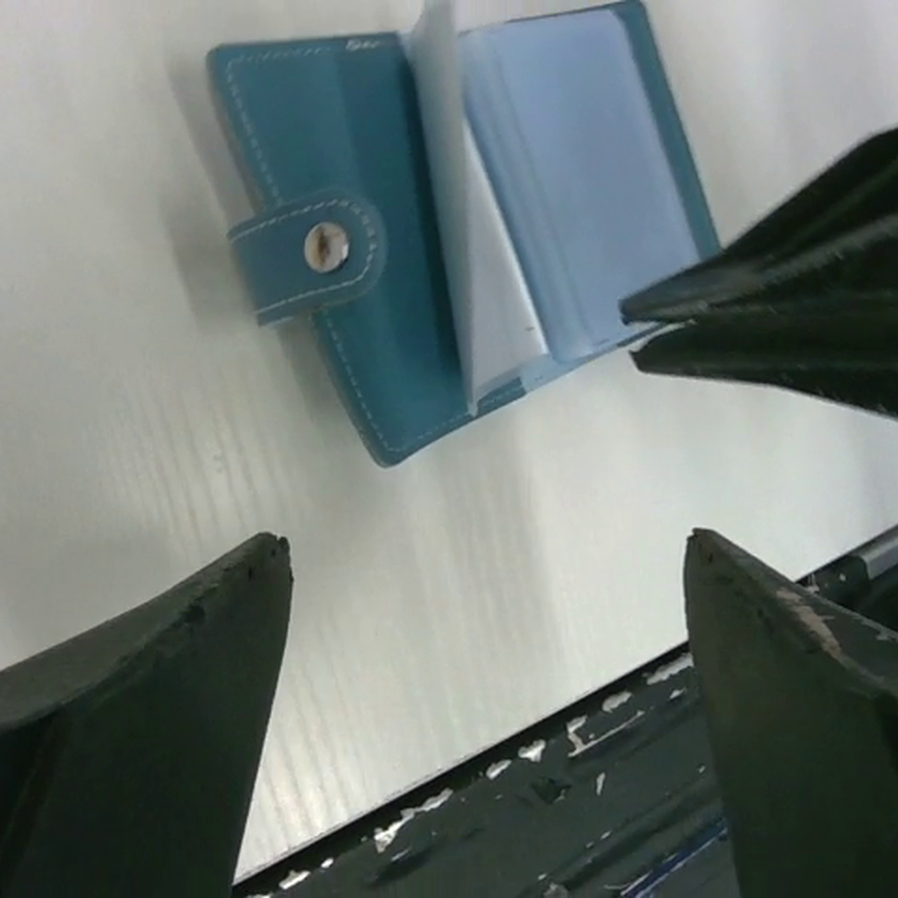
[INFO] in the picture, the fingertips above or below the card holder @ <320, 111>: below
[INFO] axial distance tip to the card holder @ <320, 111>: 107 millimeters
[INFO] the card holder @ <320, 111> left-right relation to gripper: left
